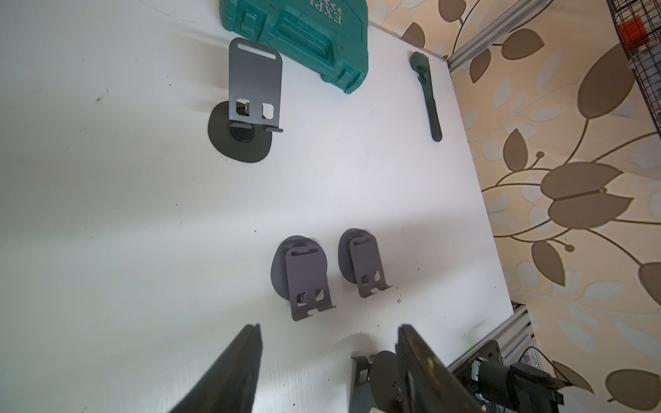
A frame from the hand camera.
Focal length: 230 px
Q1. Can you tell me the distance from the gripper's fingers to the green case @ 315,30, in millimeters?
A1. The green case @ 315,30 sits 421mm from the gripper's fingertips.

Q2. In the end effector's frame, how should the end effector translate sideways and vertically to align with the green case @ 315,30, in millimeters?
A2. To center the green case @ 315,30 on the tool axis, the gripper moves 23mm to the left and 156mm up.

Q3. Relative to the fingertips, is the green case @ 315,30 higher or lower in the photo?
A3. In the photo, the green case @ 315,30 appears higher than the fingertips.

